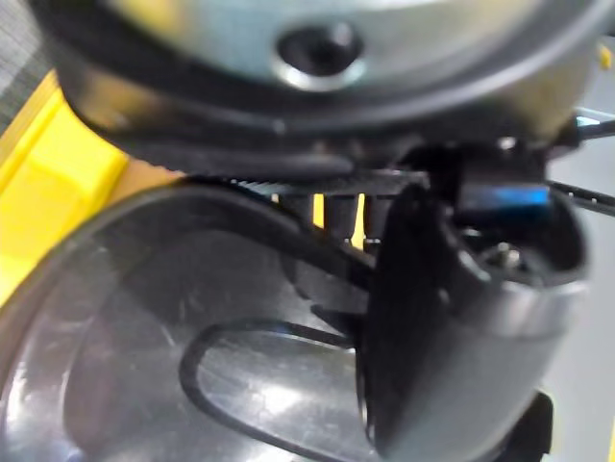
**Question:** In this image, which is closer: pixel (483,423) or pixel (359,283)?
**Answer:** pixel (483,423)

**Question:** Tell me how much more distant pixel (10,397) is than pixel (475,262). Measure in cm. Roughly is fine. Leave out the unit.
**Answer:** 4

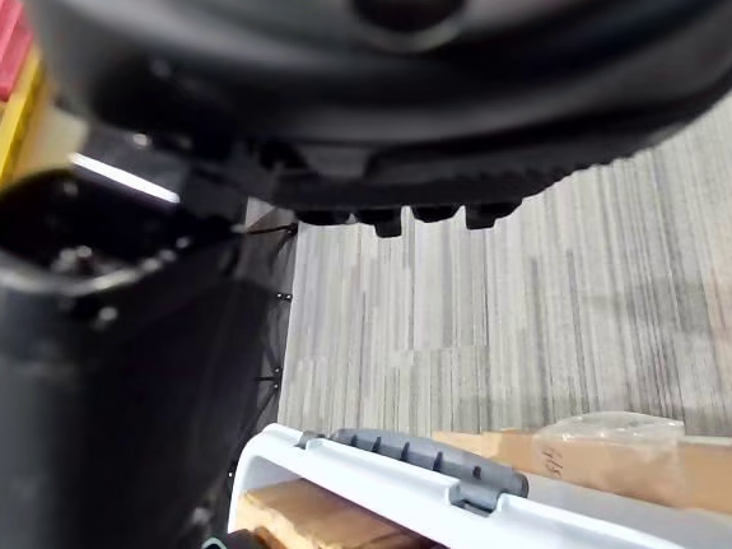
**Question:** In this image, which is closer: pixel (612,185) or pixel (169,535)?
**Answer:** pixel (169,535)

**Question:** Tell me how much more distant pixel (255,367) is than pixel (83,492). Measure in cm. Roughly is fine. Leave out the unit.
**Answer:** 3

